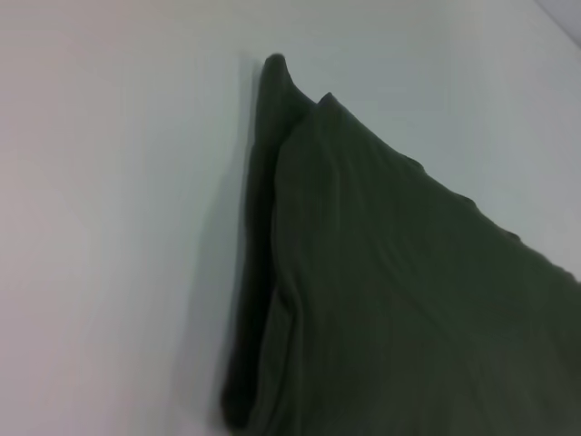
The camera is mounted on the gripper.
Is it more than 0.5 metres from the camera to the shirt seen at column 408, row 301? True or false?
false
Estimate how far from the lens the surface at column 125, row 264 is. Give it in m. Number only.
0.221
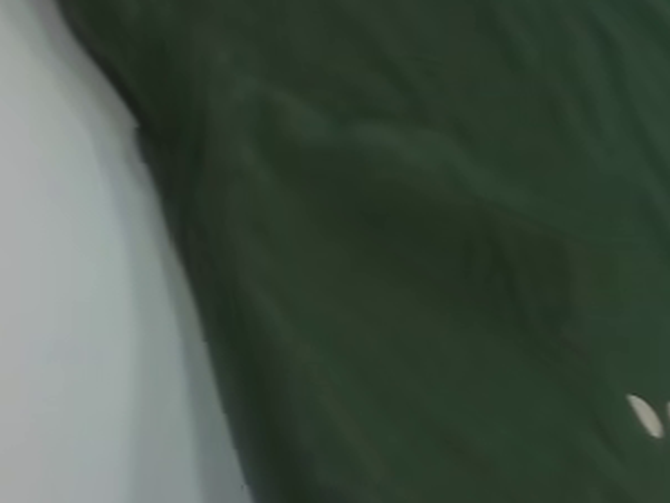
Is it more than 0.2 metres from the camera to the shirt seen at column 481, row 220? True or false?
true
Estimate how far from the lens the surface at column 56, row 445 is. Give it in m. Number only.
0.240
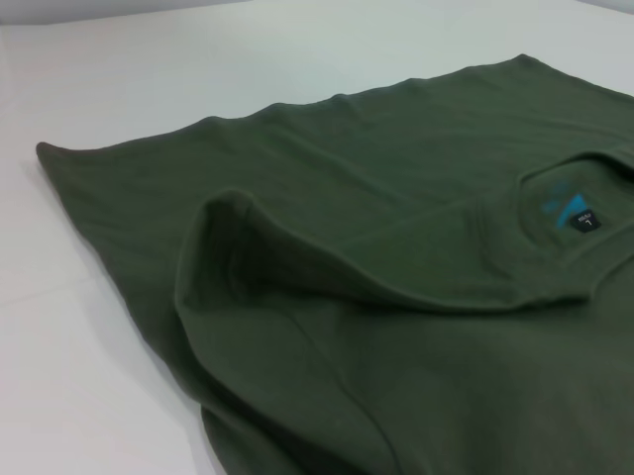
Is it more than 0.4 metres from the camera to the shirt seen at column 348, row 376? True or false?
false
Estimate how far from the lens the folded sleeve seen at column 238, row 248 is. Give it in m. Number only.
0.313
